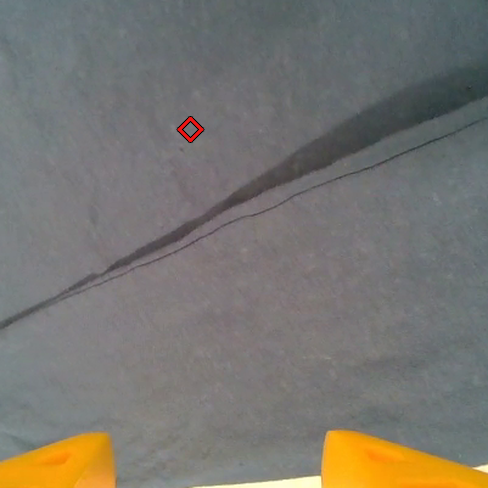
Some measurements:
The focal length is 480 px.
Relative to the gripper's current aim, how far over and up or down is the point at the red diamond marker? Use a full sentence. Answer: To aim the arm at the point at the red diamond marker, jog it 9 mm left and 43 mm up.
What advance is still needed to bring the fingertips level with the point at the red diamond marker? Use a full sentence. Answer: In the gripper's forward direction, the gap from the tips to the point at the red diamond marker measures 117 mm.
